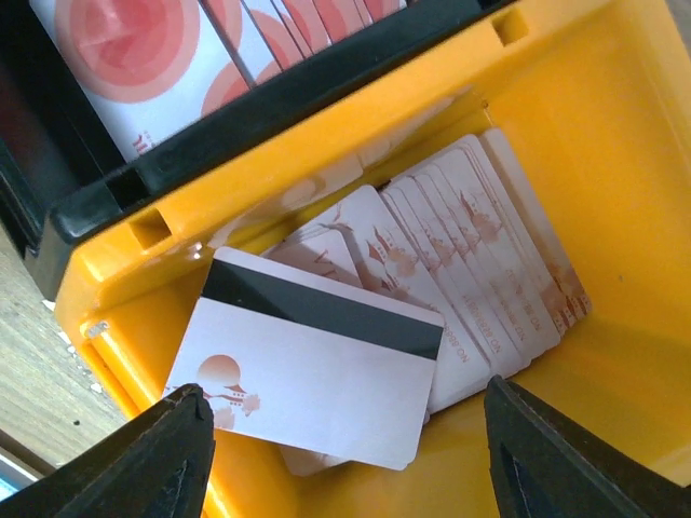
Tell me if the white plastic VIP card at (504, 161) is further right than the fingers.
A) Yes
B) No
A) Yes

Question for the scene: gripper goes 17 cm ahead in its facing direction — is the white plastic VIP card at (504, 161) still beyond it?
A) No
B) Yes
A) No

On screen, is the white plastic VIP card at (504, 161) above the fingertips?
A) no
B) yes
B) yes

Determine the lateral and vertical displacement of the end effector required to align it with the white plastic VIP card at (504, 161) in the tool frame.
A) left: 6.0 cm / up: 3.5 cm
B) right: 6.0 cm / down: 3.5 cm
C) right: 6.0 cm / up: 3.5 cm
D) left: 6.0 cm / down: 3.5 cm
C) right: 6.0 cm / up: 3.5 cm

